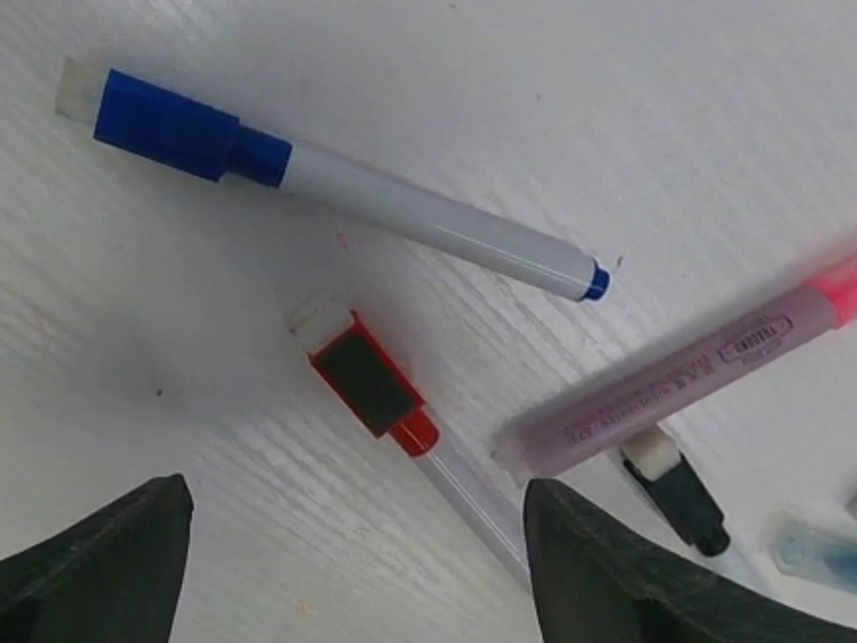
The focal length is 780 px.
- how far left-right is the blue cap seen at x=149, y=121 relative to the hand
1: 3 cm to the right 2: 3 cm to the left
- 2
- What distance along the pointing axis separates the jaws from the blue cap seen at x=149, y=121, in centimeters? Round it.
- 4 cm
